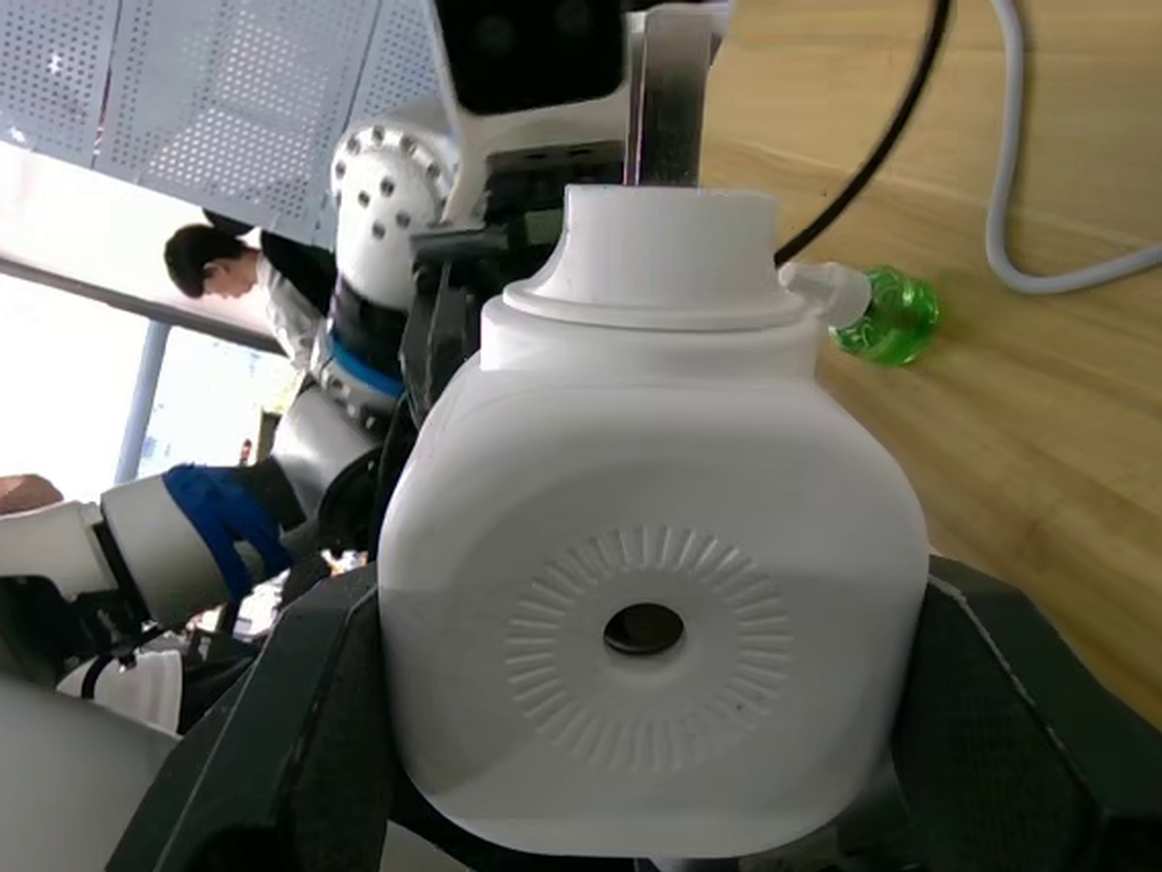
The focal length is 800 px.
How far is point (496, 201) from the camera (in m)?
0.19
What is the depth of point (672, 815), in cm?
9.1
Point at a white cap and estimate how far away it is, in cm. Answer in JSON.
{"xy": [835, 287], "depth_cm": 35.9}
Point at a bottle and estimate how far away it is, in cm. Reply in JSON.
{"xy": [880, 312], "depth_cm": 36.9}
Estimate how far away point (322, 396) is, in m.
0.35
